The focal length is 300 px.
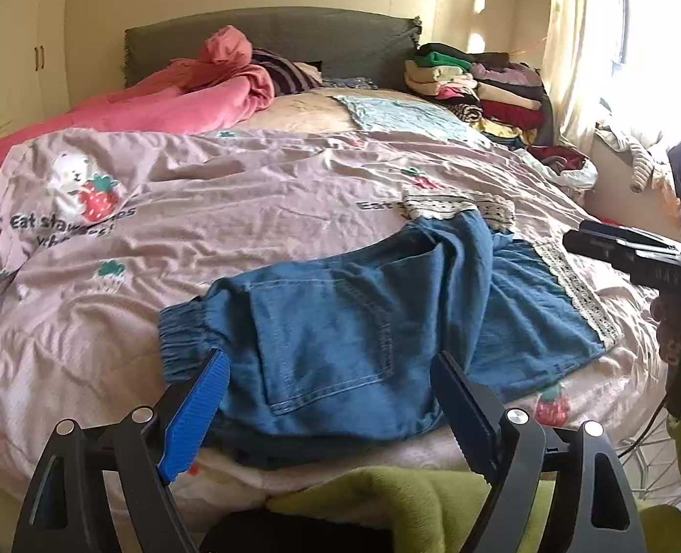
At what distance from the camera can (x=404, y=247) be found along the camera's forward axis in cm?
32.0

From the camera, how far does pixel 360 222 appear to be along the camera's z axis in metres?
0.391

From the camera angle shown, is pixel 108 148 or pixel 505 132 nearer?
pixel 108 148

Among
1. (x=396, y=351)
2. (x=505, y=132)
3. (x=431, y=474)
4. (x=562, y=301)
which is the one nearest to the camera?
(x=431, y=474)

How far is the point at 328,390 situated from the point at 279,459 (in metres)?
0.061

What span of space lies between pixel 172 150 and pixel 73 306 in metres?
0.365

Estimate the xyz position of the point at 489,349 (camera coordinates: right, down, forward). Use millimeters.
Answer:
(140, 68, 250)

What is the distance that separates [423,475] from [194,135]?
66.5cm

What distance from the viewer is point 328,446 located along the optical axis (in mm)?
175

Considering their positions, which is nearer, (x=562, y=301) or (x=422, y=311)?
(x=422, y=311)

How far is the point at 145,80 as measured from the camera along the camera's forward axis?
121.1 cm

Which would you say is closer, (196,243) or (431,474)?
(431,474)

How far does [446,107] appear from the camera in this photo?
154.2cm

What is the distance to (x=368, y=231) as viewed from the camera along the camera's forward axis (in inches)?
14.95

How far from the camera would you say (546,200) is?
1.818ft

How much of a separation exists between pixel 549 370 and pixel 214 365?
295 millimetres

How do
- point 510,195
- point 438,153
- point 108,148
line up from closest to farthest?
point 108,148 < point 510,195 < point 438,153

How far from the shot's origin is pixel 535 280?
1.060ft

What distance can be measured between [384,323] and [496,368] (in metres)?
0.114

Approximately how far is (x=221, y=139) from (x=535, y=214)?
64.9 centimetres

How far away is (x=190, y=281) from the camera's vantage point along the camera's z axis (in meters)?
0.289

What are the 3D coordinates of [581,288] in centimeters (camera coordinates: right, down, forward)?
(34.6, 1.7, 32.8)

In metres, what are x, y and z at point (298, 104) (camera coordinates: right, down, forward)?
(-0.173, -0.735, 1.121)
